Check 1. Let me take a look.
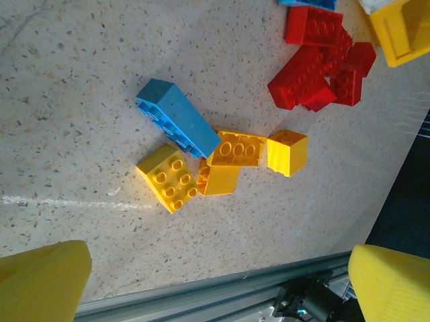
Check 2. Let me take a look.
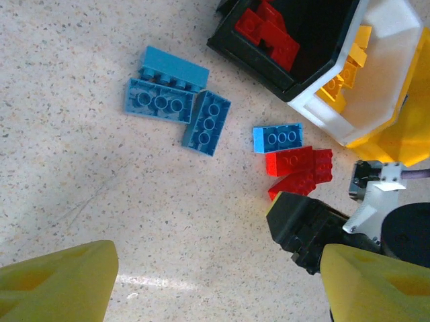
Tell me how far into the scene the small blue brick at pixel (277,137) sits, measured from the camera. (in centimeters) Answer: 32.1 cm
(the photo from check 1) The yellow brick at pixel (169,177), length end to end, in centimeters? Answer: 5.1 cm
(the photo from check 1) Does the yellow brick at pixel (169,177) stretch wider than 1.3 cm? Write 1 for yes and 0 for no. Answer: 1
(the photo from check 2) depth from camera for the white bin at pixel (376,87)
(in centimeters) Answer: 35.8 cm
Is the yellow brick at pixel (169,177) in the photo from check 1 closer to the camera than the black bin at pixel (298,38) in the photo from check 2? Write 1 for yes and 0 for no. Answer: 1
